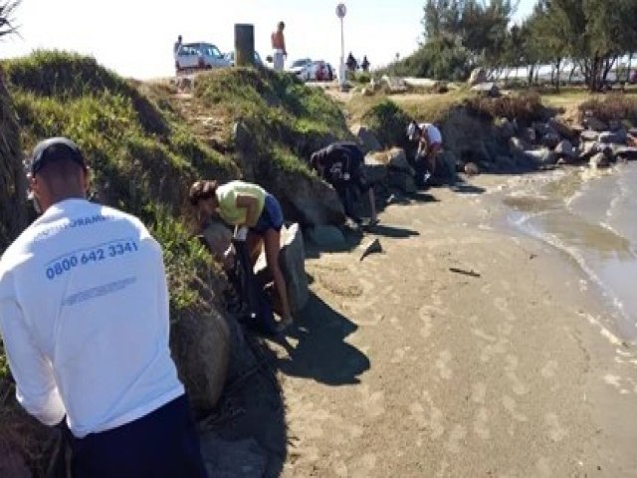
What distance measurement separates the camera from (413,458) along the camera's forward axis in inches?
214

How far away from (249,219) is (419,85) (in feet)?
71.6

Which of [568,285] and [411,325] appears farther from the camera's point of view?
[568,285]

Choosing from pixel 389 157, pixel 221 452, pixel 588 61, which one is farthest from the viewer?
pixel 588 61

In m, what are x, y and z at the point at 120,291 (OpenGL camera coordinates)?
(-0.70, -0.19, -2.79)

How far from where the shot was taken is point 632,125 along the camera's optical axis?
28.1 meters

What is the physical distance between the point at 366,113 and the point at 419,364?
13.6 meters

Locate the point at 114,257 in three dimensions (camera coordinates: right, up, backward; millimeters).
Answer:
(-722, -65, -2781)

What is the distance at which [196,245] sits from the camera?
7.26m

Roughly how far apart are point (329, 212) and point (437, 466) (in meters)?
7.28

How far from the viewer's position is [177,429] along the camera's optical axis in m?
2.95

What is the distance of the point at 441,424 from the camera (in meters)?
5.91

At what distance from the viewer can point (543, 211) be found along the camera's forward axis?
626 inches

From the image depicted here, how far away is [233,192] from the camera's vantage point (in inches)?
289

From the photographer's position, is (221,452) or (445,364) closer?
(221,452)

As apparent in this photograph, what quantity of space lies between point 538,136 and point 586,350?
1847 cm

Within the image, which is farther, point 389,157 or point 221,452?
point 389,157

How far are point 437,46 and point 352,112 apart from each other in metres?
17.3

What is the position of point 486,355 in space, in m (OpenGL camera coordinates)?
(1.56, -1.08, -7.30)

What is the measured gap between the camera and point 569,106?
28.9m

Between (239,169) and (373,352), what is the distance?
5009 mm

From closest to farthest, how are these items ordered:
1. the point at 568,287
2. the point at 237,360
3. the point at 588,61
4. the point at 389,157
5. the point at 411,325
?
the point at 237,360
the point at 411,325
the point at 568,287
the point at 389,157
the point at 588,61

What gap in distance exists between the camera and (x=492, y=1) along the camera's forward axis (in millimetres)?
43281
